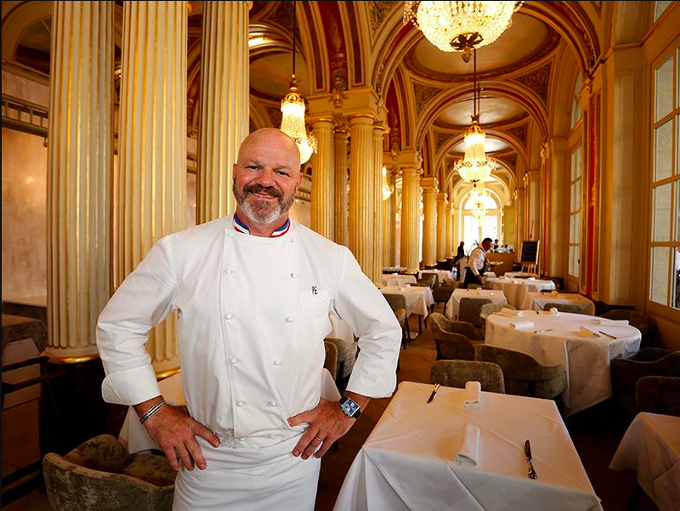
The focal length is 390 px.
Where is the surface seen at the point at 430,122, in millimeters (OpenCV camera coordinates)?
(2889, -4259, 12320)

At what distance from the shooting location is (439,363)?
95.3 inches

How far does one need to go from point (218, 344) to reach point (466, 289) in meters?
6.33

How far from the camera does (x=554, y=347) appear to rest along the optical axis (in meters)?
3.33

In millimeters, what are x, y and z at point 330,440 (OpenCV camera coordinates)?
(-32, 598, 1245)

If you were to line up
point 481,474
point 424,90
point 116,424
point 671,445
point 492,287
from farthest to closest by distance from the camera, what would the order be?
point 424,90 → point 492,287 → point 116,424 → point 671,445 → point 481,474

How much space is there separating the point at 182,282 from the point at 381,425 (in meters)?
1.10

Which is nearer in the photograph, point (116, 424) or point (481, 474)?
point (481, 474)

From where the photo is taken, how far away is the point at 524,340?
11.5ft

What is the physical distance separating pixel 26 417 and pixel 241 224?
137 inches

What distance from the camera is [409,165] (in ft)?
39.2

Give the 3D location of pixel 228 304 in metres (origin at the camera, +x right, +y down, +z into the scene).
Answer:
(-0.33, 0.15, 1.15)

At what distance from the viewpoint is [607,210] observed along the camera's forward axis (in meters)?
5.25

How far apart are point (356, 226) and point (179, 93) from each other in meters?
5.11

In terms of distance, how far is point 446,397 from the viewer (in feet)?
6.60

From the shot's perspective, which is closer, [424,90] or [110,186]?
[110,186]

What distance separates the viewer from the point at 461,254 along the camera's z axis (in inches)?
388

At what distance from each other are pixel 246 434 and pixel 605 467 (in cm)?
275

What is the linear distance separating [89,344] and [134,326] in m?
1.97

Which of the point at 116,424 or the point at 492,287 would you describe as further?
the point at 492,287

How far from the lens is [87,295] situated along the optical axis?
2664 millimetres

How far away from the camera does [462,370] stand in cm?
237

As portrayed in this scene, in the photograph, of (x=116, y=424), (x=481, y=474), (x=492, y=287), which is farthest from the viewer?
(x=492, y=287)
